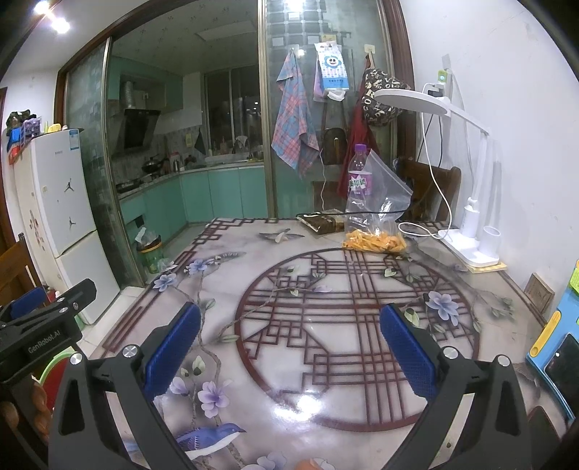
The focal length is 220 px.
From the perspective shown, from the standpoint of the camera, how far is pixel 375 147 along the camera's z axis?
92.6 centimetres

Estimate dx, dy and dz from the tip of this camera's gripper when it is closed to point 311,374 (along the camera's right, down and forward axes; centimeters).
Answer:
(2.6, 12.9, 11.8)

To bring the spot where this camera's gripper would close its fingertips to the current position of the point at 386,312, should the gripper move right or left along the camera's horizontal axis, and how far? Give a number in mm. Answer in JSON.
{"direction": "right", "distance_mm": 49}

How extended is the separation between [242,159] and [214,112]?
0.91 m

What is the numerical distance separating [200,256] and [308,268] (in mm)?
276

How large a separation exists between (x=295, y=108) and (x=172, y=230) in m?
2.15

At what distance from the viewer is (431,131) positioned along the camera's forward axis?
0.75 meters

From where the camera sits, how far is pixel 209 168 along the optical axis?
99.97 inches

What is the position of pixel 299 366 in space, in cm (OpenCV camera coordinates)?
(1.3, 16.0, 26.0)

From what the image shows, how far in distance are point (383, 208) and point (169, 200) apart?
2.50m

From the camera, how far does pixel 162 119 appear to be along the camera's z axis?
2.62 meters

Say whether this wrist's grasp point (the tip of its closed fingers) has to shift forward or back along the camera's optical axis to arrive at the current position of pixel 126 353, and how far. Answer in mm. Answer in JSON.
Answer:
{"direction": "back", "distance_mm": 70}

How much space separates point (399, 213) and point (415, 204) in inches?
19.02

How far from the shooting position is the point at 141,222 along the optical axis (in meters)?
1.85

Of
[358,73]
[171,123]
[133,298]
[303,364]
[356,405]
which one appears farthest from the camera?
[171,123]

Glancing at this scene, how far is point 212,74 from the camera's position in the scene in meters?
2.43

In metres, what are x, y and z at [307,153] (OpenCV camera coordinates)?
(0.085, -0.452, 1.048)

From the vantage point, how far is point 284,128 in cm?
97.8

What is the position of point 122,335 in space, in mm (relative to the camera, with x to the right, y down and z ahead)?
(-295, 161, 285)

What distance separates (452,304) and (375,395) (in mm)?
245

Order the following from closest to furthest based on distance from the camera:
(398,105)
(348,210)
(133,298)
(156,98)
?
(398,105) → (348,210) → (133,298) → (156,98)

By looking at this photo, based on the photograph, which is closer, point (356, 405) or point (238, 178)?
point (356, 405)

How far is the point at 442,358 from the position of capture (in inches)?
2.35

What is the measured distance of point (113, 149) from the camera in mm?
1695

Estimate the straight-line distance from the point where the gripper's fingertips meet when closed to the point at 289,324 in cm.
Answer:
21.9

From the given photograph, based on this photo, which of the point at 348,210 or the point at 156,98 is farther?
the point at 156,98

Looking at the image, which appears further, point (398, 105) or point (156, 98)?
point (156, 98)
